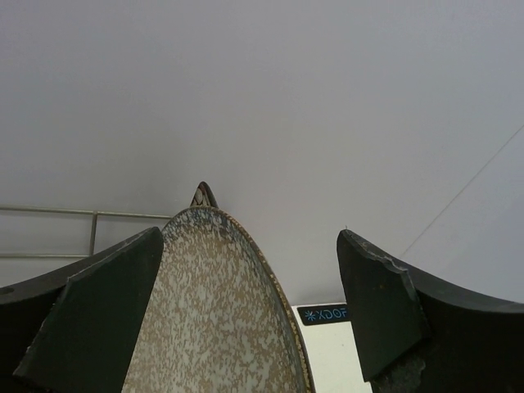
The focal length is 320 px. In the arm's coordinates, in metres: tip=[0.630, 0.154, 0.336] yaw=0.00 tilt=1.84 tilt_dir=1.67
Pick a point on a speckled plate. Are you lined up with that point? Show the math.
Speckled plate: at (221, 332)
Where the gripper would land if lowered vertically: (232, 276)
Error right in the image ~ 0.004 m
Error up in the image ~ -0.010 m
Image right, in the arm's axes = (cos(yaw), sin(yaw)) = (cos(0.00), sin(0.00)) = (1.000, 0.000)
Image up, in the arm's axes = (-sin(yaw), cos(yaw)) = (0.000, 1.000)
Move = error right * image right + error up * image up = 0.004 * (1.000, 0.000) + (-0.010) * (0.000, 1.000) = (0.004, -0.010) m
Goal = tip + move = (0.630, 0.154) + (0.004, -0.010) = (0.634, 0.144) m
Length of the move = sqrt(0.004**2 + (-0.010)**2) = 0.011 m
Lined up (within 0.02 m)? 0.011 < 0.02, so yes
